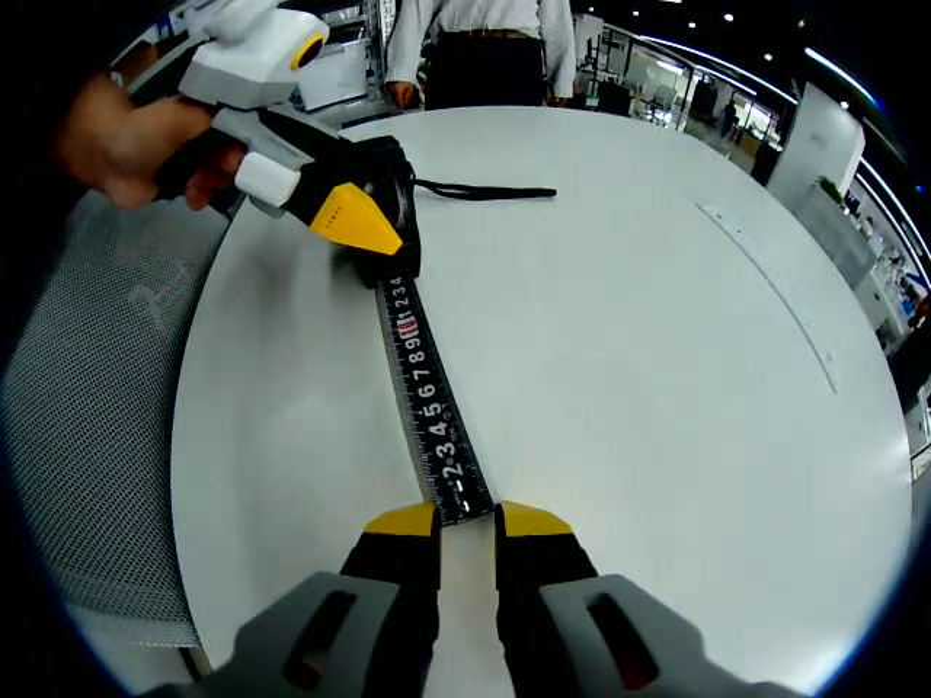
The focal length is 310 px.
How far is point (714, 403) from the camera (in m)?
0.146
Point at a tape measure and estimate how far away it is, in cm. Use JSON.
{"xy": [451, 476], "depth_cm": 11.9}
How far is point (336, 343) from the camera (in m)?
0.169
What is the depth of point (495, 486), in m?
0.129
